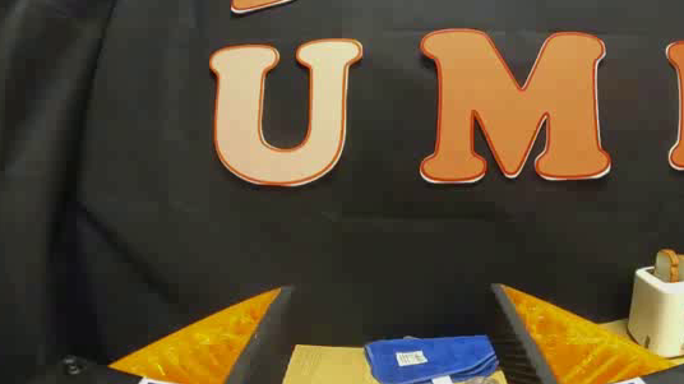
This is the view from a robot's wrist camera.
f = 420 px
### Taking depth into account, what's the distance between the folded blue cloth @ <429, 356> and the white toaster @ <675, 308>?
My estimate is 17.0 inches.

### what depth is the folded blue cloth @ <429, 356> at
Maybe 26.7 inches.

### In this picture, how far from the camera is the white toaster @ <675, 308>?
That's 18.5 inches.

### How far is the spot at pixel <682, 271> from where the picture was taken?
About 20.4 inches from the camera.

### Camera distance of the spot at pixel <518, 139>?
Estimated at 25.1 inches.

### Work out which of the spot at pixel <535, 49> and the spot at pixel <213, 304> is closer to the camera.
The spot at pixel <535, 49>, it seems.

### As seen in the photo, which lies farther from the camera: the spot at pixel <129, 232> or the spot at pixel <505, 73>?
The spot at pixel <129, 232> is further away.

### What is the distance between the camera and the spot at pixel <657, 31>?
Looks like 22.7 inches.

